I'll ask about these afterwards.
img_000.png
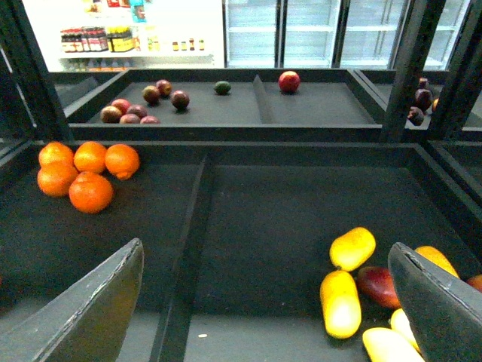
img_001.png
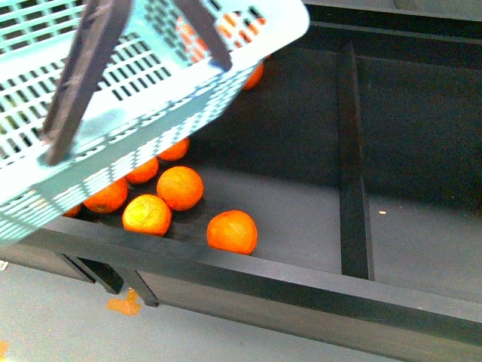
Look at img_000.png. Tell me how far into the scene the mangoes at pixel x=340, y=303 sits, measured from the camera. About 48.2 cm
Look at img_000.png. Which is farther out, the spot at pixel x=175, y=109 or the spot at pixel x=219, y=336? The spot at pixel x=175, y=109
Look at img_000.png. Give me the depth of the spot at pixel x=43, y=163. About 86.1 cm
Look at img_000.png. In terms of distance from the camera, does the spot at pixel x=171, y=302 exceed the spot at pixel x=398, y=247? Yep
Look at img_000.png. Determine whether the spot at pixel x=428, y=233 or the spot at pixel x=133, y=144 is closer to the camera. The spot at pixel x=428, y=233
